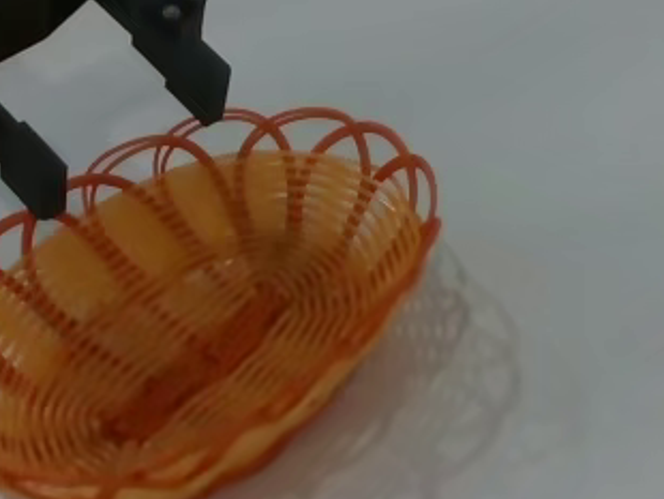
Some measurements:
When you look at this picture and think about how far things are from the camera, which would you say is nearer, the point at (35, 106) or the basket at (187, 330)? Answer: the basket at (187, 330)
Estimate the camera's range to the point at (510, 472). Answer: roughly 35.4 cm
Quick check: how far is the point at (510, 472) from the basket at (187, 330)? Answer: roughly 11.7 cm
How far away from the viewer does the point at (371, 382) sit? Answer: roughly 38.8 cm
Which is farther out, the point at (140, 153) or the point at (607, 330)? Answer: the point at (140, 153)
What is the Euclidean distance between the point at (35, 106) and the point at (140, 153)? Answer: roughly 7.1 cm
